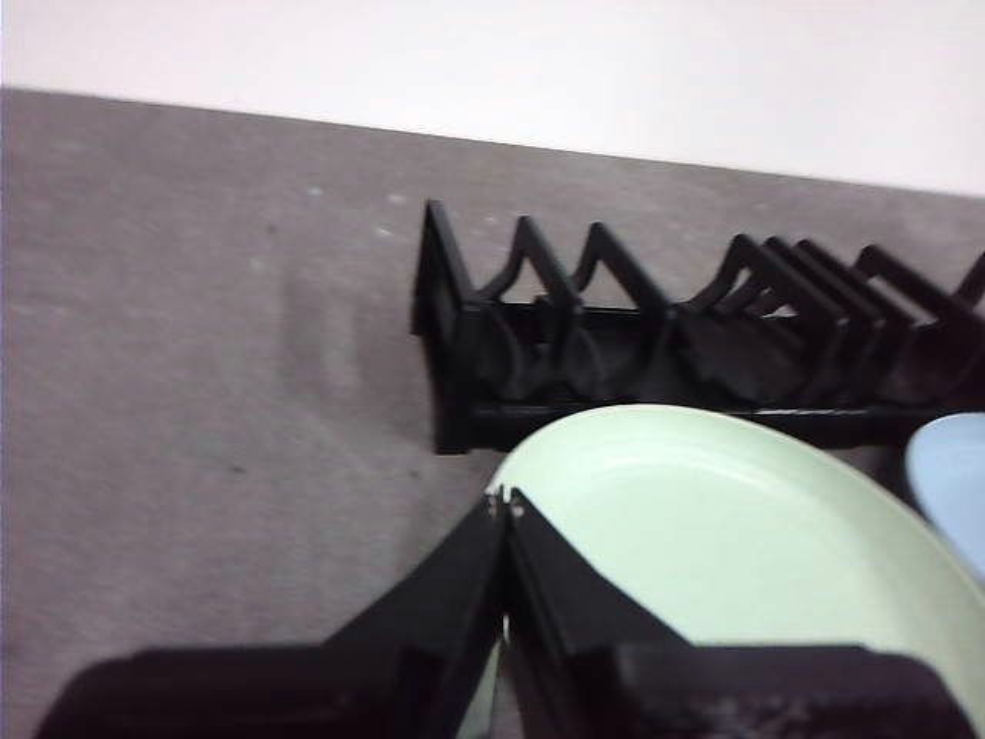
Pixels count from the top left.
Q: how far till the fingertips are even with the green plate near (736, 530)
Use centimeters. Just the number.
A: 15.4
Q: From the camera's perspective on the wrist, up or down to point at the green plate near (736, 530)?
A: down
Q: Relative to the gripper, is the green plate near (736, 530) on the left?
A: No
